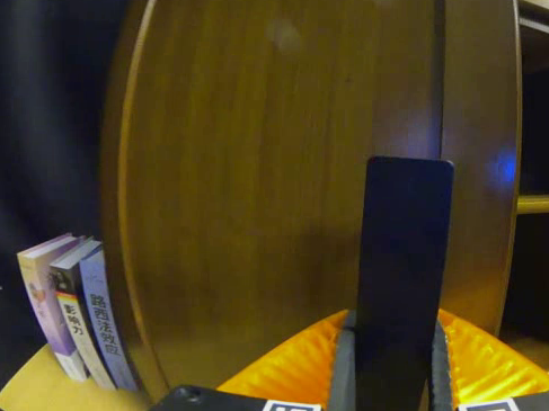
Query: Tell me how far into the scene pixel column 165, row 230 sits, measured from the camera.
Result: Roughly 9.8 inches.
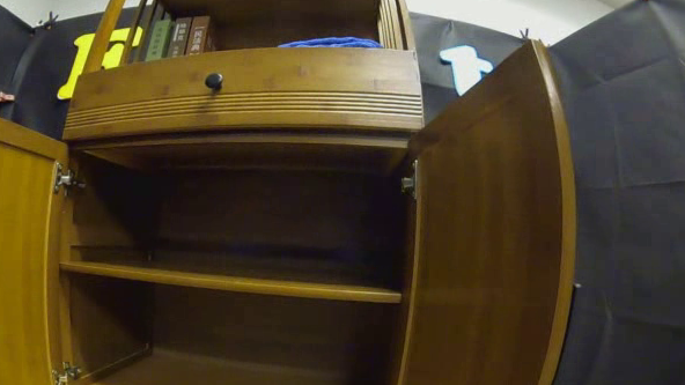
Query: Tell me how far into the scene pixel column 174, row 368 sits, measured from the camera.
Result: Roughly 26.7 inches.
